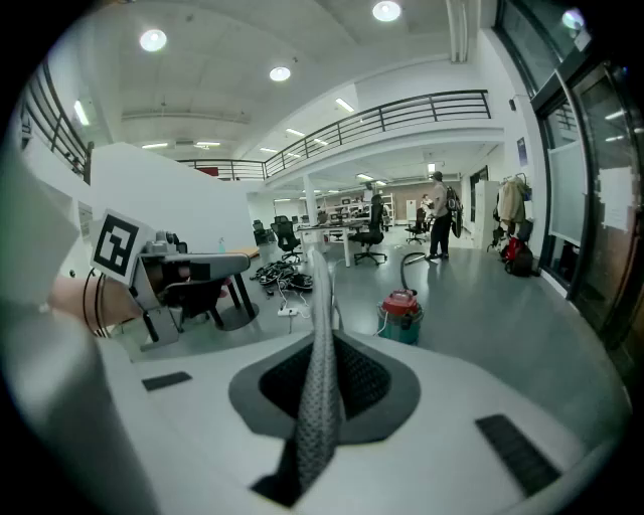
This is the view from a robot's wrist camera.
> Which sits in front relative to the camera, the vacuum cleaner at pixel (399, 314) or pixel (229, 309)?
the vacuum cleaner at pixel (399, 314)
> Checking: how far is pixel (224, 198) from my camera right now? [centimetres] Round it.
352 cm
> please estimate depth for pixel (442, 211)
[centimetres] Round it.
205 cm
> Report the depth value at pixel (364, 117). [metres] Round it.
3.17 m
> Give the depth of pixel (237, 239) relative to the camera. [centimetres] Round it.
393 cm
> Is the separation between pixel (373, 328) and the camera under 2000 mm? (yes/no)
yes
